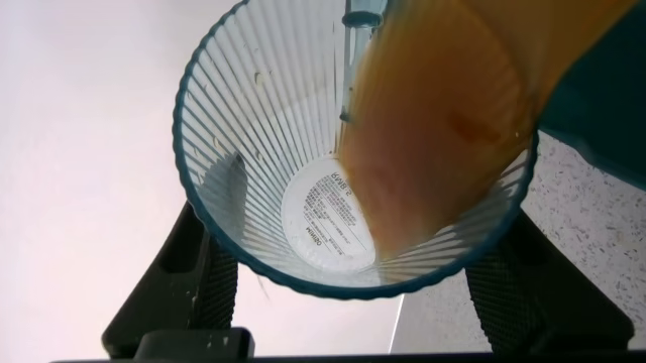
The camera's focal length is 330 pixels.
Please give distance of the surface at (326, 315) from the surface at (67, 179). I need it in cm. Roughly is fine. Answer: approx. 45 cm
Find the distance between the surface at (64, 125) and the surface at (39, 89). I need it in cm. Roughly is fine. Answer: approx. 3 cm
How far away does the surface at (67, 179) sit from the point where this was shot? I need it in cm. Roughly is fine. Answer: approx. 31 cm
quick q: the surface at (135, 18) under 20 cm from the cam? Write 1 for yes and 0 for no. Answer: 0
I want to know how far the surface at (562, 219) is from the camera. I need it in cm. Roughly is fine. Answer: approx. 24 cm
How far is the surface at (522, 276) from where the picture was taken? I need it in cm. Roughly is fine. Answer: approx. 7 cm
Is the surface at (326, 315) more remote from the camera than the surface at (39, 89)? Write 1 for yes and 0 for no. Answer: 1
